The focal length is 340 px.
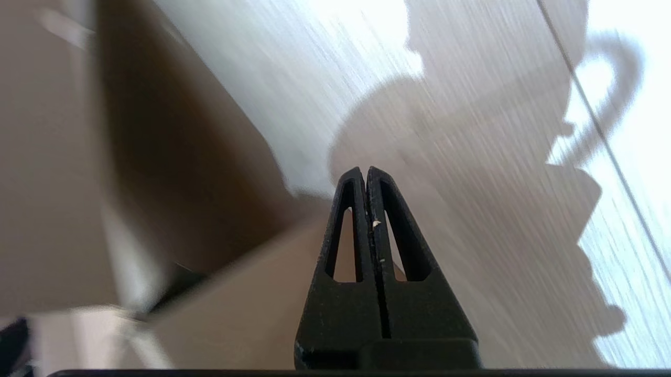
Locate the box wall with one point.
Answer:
[173, 157]

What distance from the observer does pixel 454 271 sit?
17.8 centimetres

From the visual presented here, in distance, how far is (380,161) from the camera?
0.587ft

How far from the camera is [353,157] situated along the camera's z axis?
7.46 inches
